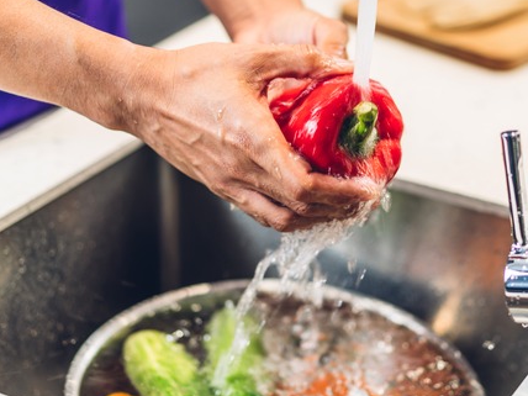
Of the spot at pixel column 474, row 163 and the red bell pepper seen at column 342, row 126, the one nearer the lens is the red bell pepper seen at column 342, row 126.
Of the spot at pixel column 496, row 91 and the cucumber seen at column 238, row 371, the one nearer the lens is the cucumber seen at column 238, row 371.
Of the spot at pixel column 200, row 67 and the spot at pixel column 72, row 178, the one nearer the lens is the spot at pixel column 200, row 67.
The vector from the red bell pepper seen at column 342, row 126 to the cucumber seen at column 238, row 371 has a length of 0.3 meters.
The spot at pixel column 474, row 163 and the spot at pixel column 72, row 178 sit about 0.4 meters from each other.
